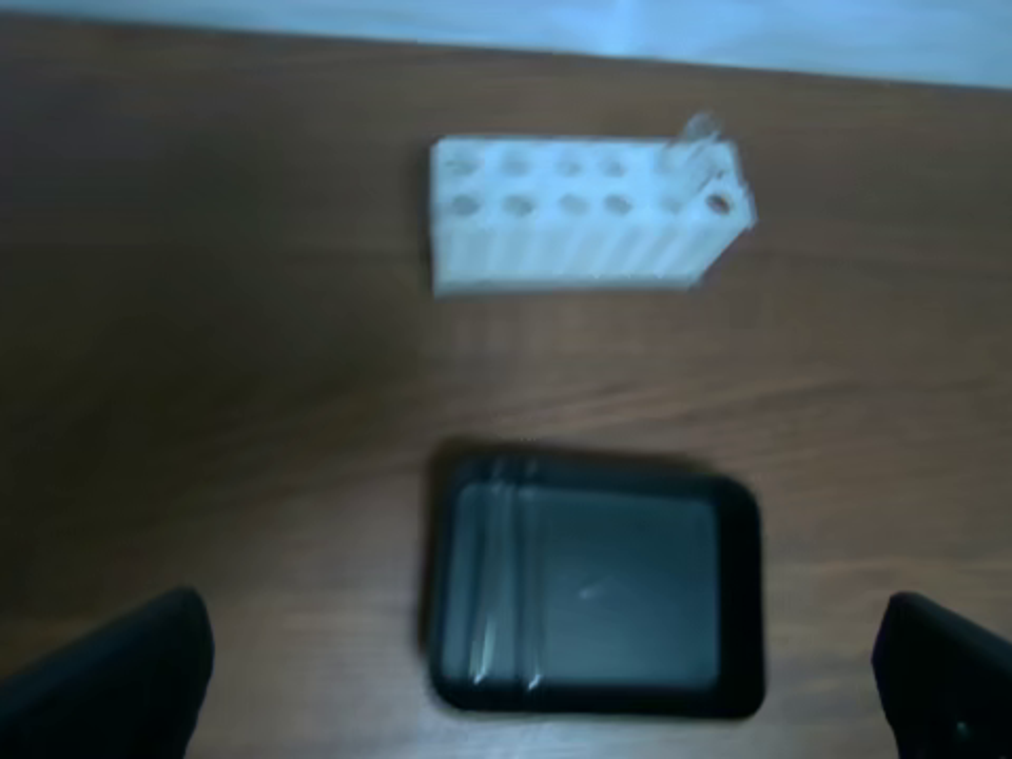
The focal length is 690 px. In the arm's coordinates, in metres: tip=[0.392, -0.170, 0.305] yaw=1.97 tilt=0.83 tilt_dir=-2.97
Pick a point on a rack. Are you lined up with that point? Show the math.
Rack: pixel (585, 211)
Going straight down, the gripper lands at: (440, 616)
Gap right in the picture ≈ 0.060 m
Gap up in the picture ≈ 0.220 m
Picture right, in the arm's axes = (cos(yaw), sin(yaw)) = (cos(1.97), sin(1.97)) = (-0.389, 0.921)
Picture up, in the arm's axes = (-sin(yaw), cos(yaw)) = (-0.921, -0.389)
Move = gap right * picture right + gap up * picture up = 0.060 * (-0.389, 0.921) + 0.220 * (-0.921, -0.389) = (-0.226, -0.030) m
Target = tip + move = (0.392, -0.170) + (-0.226, -0.030) = (0.166, -0.200) m
Length of the move = sqrt((-0.226)^2 + (-0.030)^2) = 0.228 m
Lined up (within 0.02 m)? 0.228 >= 0.02, so no
